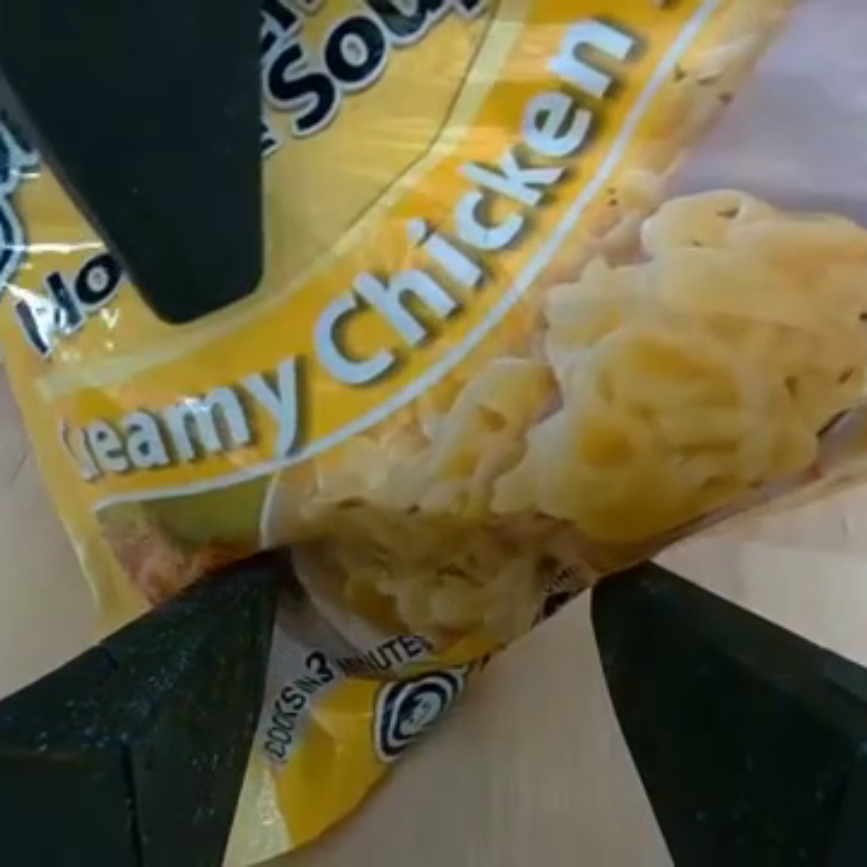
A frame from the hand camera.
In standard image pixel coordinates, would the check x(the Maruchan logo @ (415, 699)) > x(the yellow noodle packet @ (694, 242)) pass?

no

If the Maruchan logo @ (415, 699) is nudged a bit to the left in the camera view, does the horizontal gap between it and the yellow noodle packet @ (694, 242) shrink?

no

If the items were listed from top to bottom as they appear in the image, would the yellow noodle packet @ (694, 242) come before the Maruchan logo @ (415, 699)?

yes

